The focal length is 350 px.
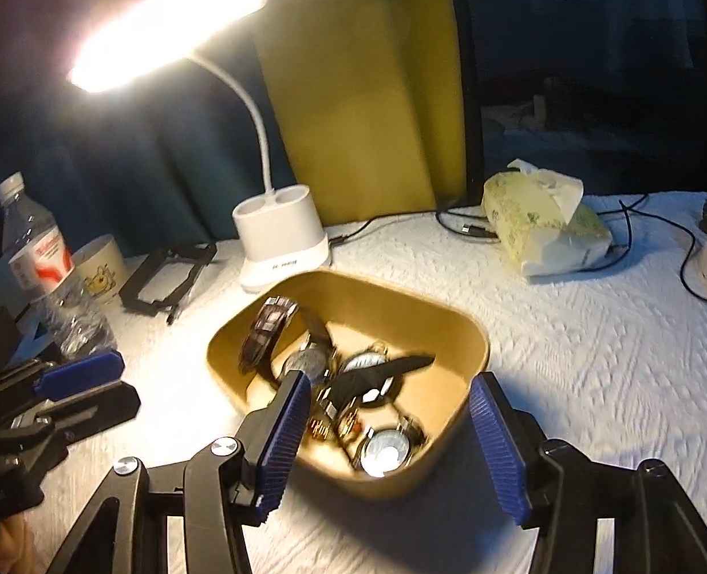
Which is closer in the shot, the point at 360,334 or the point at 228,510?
the point at 228,510

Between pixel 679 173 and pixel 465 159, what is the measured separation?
353 mm

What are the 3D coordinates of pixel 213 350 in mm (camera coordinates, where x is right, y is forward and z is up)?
(-94, 219, -42)

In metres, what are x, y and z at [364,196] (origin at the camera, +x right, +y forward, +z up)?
(0.013, 0.416, 0.110)

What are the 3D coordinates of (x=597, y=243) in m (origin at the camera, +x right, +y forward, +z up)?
(0.204, 0.244, 0.038)

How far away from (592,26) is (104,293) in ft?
2.34

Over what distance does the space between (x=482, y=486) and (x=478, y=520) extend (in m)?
0.02

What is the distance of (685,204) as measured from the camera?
0.30m

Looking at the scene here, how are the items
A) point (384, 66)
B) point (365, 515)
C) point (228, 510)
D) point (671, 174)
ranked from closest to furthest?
point (228, 510)
point (365, 515)
point (384, 66)
point (671, 174)

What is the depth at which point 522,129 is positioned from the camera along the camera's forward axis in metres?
0.36

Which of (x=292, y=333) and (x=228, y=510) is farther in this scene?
(x=292, y=333)

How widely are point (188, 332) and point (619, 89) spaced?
0.59m

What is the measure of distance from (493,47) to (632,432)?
0.40 m

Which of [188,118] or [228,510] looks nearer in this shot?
[228,510]

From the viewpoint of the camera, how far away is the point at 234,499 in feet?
0.21

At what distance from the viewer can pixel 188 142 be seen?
0.40m

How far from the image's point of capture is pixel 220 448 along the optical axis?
0.251ft

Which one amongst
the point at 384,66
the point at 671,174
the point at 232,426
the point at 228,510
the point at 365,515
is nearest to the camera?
the point at 228,510

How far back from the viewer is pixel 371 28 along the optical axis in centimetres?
27.2

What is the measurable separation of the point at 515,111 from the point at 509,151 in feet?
0.17

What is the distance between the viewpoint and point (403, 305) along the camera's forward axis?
0.727 feet

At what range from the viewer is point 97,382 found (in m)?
0.15

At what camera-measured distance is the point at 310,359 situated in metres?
0.24
